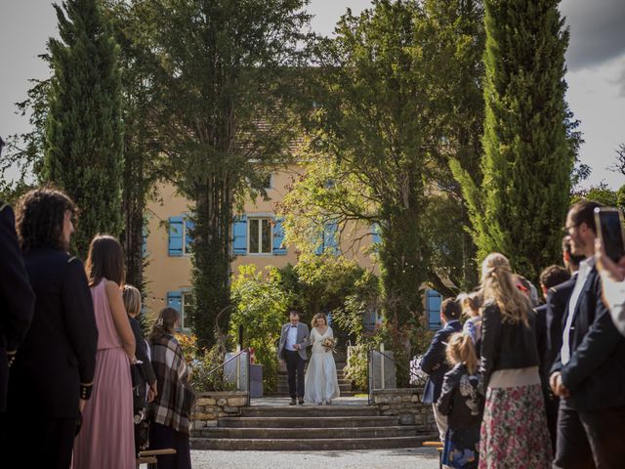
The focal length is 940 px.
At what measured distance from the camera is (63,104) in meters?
19.5

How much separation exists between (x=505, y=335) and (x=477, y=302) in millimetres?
1418

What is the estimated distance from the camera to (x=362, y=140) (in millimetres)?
22750

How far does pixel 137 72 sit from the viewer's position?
22719 millimetres

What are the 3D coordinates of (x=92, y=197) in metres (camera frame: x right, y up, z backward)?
(-4.49, 0.75, -19.19)

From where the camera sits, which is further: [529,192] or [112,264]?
[529,192]

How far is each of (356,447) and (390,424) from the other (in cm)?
172

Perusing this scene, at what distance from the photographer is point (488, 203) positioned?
682 inches

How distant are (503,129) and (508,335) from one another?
1094cm

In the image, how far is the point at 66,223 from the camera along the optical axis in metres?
5.62

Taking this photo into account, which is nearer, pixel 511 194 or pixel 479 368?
pixel 479 368

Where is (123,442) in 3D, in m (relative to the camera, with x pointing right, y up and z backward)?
(-1.35, -1.48, -6.73)

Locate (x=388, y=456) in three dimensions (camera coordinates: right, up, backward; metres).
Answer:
(1.20, -3.54, -14.98)

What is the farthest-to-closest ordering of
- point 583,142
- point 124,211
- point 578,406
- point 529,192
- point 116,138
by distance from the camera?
point 583,142
point 124,211
point 116,138
point 529,192
point 578,406

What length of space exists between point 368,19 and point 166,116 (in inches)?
253

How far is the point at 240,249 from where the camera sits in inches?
1523

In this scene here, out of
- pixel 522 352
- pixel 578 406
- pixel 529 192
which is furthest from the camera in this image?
pixel 529 192

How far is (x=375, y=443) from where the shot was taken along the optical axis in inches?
669

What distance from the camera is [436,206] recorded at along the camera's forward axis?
26.2 meters

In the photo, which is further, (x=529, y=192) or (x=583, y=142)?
(x=583, y=142)

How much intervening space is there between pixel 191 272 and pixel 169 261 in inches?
647

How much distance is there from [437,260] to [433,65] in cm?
582

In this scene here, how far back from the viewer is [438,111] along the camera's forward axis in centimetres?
2472
